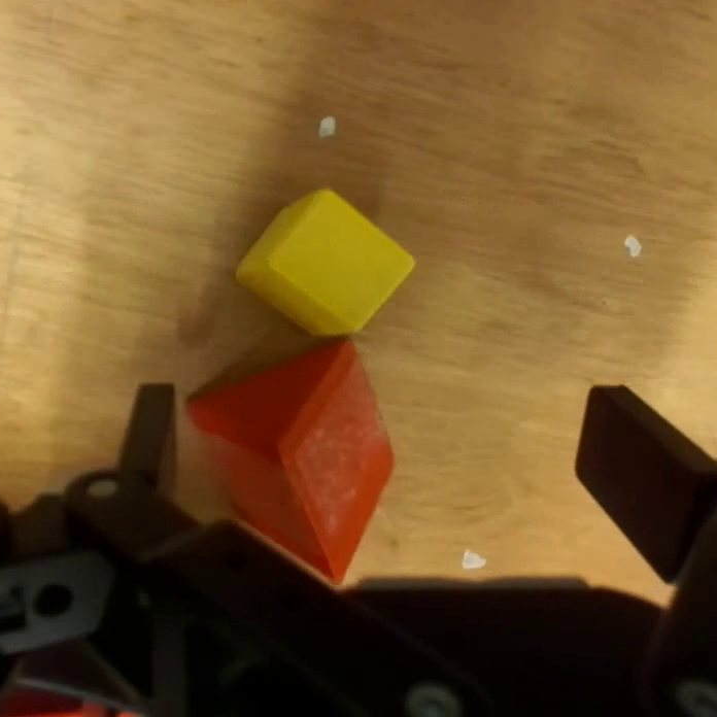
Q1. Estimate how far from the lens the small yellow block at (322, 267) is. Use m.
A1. 0.162 metres.

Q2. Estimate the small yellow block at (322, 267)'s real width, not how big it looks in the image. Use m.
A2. 0.030 metres.

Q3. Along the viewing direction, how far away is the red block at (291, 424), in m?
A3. 0.160 metres.

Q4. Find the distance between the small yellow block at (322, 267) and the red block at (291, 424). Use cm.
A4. 3.4 centimetres.

